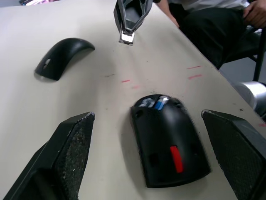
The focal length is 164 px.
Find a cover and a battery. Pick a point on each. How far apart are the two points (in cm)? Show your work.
Cover: at (62, 56), depth ≈ 26.2 cm
Battery: at (159, 103), depth ≈ 17.6 cm
Difference in the image plane ≈ 16.0 cm
Depth difference = 26.2 - 17.6 = 8.6 cm
Straight-line distance = √(difference in the image plane² + depth difference²) = √(16.0² + 8.6²) = 18.2 cm
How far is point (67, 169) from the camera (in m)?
0.062
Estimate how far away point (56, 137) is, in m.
0.065
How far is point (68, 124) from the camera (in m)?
0.073
